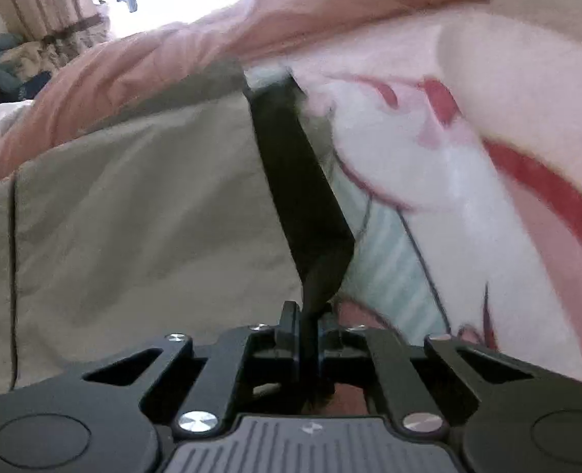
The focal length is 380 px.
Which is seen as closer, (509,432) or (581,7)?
(509,432)

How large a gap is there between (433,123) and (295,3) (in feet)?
2.003

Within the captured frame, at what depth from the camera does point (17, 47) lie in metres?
1.865

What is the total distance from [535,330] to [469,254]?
4.9cm

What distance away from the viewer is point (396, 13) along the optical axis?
70.1 centimetres

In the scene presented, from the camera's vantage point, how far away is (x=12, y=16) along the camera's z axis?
1822mm

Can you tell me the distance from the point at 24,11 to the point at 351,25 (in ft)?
8.156

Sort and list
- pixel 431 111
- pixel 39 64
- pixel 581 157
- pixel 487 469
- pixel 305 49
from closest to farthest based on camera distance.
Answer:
pixel 487 469
pixel 581 157
pixel 431 111
pixel 305 49
pixel 39 64

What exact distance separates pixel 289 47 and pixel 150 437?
0.765 m

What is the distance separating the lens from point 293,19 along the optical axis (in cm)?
69.8

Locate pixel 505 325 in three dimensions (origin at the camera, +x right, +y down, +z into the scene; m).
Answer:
(0.080, 0.034, 0.126)

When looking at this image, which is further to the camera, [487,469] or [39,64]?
[39,64]

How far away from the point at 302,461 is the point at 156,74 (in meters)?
0.798

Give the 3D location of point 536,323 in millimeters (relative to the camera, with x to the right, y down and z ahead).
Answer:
(92, 33, 121)

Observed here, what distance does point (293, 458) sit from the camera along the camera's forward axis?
0.164 feet

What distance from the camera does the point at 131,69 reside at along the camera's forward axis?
0.701 m

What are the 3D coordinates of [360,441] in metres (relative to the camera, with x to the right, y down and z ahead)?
(0.010, 0.032, 0.053)

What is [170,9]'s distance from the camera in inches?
106.35

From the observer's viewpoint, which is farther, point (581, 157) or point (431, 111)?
point (431, 111)

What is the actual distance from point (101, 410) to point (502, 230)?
6.72 inches

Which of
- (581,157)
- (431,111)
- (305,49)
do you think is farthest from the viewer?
(305,49)

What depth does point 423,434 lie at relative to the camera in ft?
0.176

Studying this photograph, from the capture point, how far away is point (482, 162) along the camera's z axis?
0.202m
